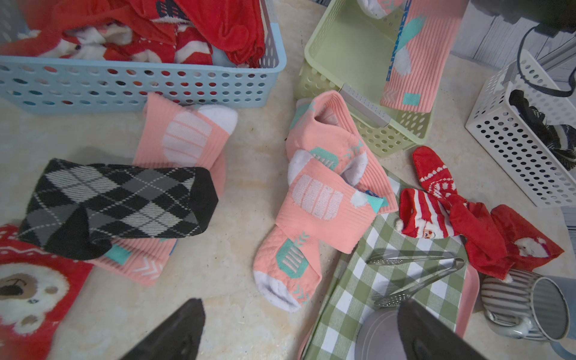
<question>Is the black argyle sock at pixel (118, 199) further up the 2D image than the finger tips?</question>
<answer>Yes.</answer>
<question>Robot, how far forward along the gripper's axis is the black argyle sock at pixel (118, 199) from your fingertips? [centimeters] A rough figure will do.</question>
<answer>I'd say 12 cm.</answer>
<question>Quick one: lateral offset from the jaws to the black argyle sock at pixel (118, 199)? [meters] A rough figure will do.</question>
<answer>0.18 m left or so.</answer>
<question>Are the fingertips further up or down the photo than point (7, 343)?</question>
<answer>In the photo, the fingertips appear further up.</answer>
